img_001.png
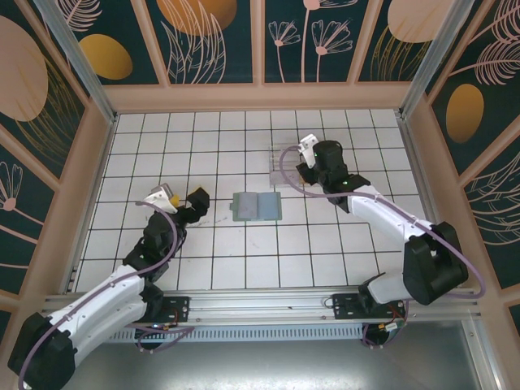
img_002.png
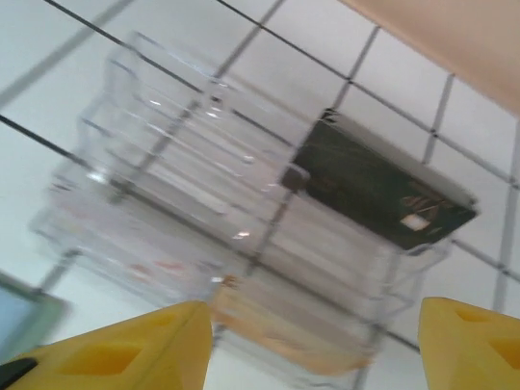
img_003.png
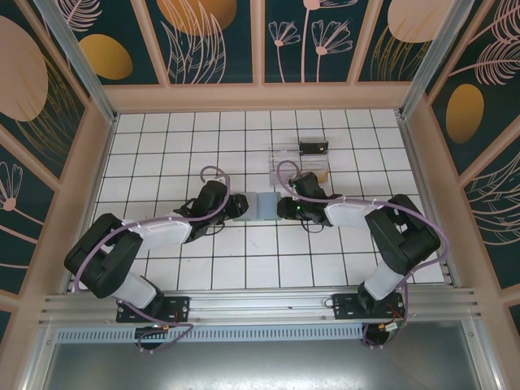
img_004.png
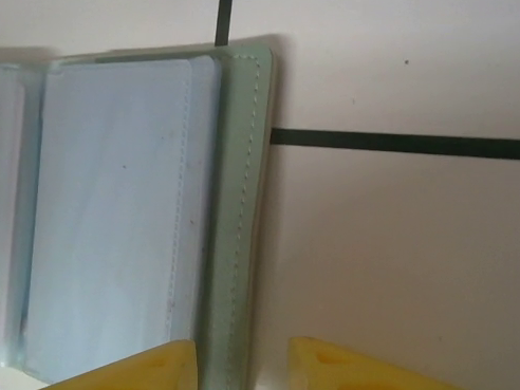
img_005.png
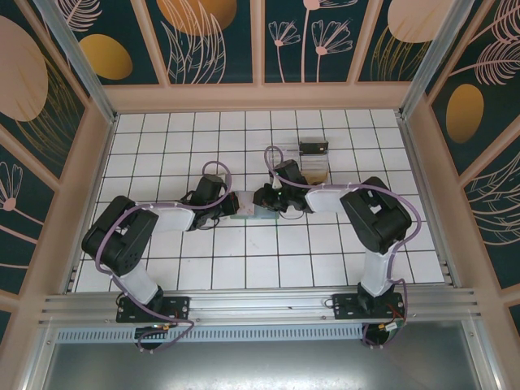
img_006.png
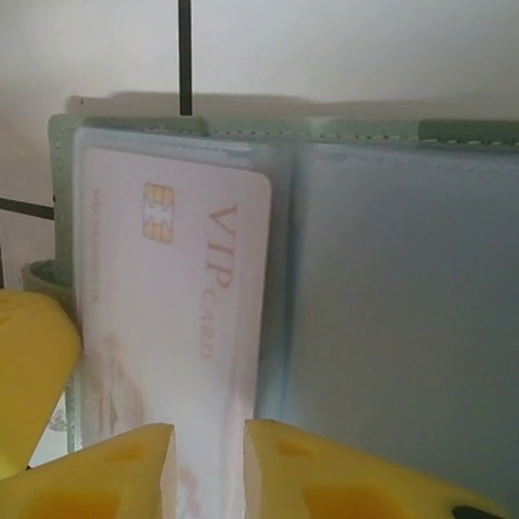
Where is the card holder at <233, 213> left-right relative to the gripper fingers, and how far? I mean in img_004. Left: 0.2 cm.
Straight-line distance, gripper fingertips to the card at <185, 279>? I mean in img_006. About 3.2 cm.
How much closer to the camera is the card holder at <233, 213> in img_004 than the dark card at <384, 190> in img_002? 8.7 cm.
